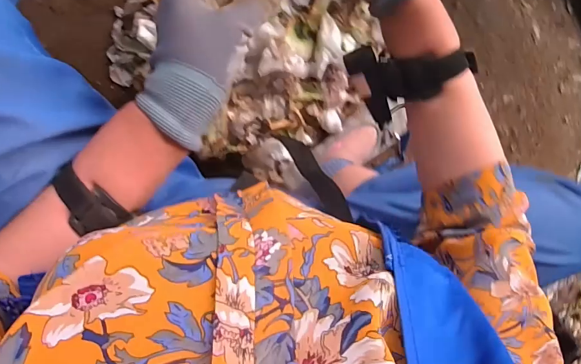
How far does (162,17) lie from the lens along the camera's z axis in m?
0.245

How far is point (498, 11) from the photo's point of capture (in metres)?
0.621

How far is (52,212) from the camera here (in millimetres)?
245

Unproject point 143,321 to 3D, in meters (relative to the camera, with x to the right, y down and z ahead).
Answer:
(-0.066, 0.066, 0.166)

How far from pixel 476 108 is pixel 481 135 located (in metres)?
0.024

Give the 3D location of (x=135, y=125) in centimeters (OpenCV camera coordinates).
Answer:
(-10.2, -3.6, 24.6)

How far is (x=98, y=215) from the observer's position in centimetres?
24.7

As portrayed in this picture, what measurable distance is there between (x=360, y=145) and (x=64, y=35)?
1.619 ft

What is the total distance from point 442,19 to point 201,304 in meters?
0.266

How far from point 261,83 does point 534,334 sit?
0.447 meters

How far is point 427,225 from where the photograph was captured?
0.338 metres

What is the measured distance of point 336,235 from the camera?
22.6cm

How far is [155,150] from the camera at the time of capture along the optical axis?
0.252 meters

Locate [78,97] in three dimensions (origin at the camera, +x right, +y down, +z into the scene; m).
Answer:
(-0.171, -0.065, 0.281)

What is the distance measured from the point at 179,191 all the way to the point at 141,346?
0.219 metres

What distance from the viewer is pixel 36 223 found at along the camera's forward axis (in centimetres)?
24.3

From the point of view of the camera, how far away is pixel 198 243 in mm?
199
